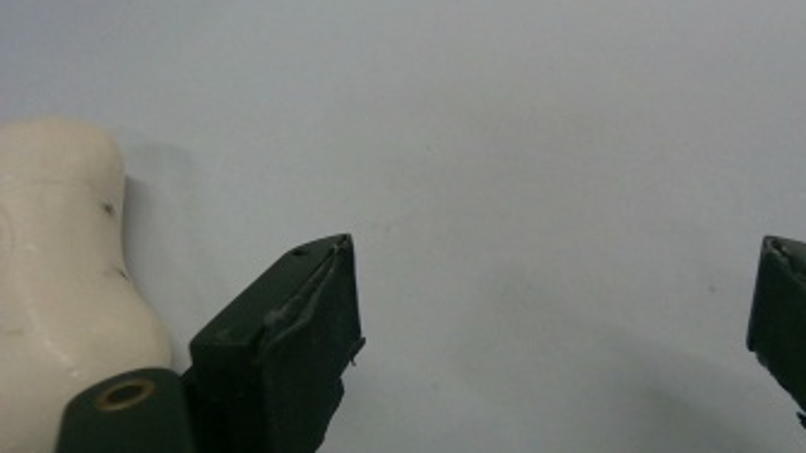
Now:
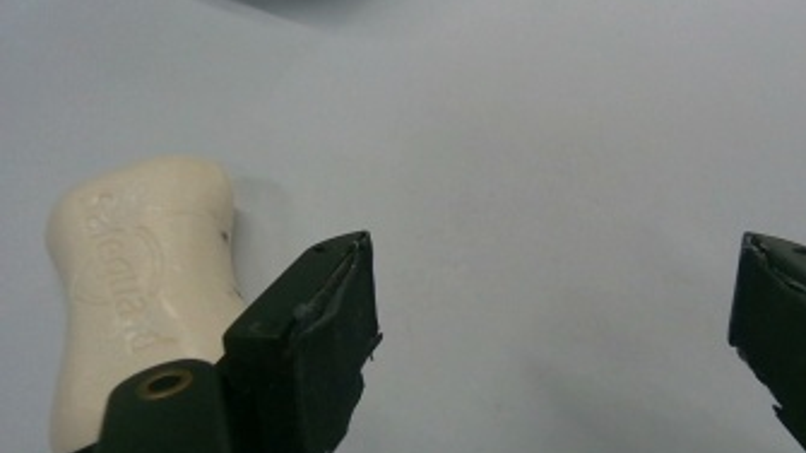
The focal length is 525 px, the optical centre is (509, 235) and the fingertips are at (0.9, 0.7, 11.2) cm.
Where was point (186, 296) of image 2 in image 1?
[43, 278]
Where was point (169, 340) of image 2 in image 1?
[15, 332]
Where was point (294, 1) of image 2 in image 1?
out of view
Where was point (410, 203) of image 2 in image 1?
[342, 171]
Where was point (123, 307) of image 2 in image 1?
out of view
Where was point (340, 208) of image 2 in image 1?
[259, 177]
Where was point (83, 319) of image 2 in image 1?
out of view
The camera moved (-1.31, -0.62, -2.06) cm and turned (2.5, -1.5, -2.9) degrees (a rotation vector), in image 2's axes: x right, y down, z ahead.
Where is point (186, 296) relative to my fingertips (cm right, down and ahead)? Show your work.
Same point in image 1: (43, 278)
Lens distortion: small
Corrected for the turn = (43, 278) rotated by (-2.5, 1.5, 2.9) degrees = (63, 277)
Parallax in x = 63 - 186 = -123 px
Pixels from centre = 63 - 509 = -446 px
Depth = (focal length × move right - pixels from centre × move ahead) / parallax = (525 × (-1.31) - (-446) × (-2.06)) / (-123) = (-687.75 - 918.76) / (-123) = -1606.51 / (-123) = 13.1 cm
Right of the camera = (x - centre x) × depth / focal length = (186 - 509) × 13.1 / 525 = -8.1 cm
Down from the camera = (y - centre y) × depth / focal length = (296 - 235) × 13.1 / 525 = 1.5 cm
From the fingertips = (right, down, depth) - fingertips = (-8.1, 1.5, 13.1) - (0.9, 0.7, 11.2) = (-9.0, 0.8, 1.9) cm
Would the fingertips close on that exact spot? no
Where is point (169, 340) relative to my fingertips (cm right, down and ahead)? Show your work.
Same point in image 1: (15, 332)
Lens distortion: small
Corrected for the turn = (15, 332) rotated by (-2.5, 1.5, 2.9) degrees = (32, 329)
Parallax in x = 32 - 169 = -137 px
Pixels from centre = 32 - 509 = -477 px
Depth = (focal length × move right - pixels from centre × move ahead) / parallax = (525 × (-1.31) - (-477) × (-2.06)) / (-137) = (-687.75 - 982.62) / (-137) = -1670.37 / (-137) = 12.2 cm
Right of the camera = (x - centre x) × depth / focal length = (169 - 509) × 12.2 / 525 = -7.9 cm
Down from the camera = (y - centre y) × depth / focal length = (340 - 235) × 12.2 / 525 = 2.4 cm
From the fingertips = (right, down, depth) - fingertips = (-7.9, 2.4, 12.2) - (0.9, 0.7, 11.2) = (-8.8, 1.7, 1.0) cm
Would the fingertips close on that exact spot? no
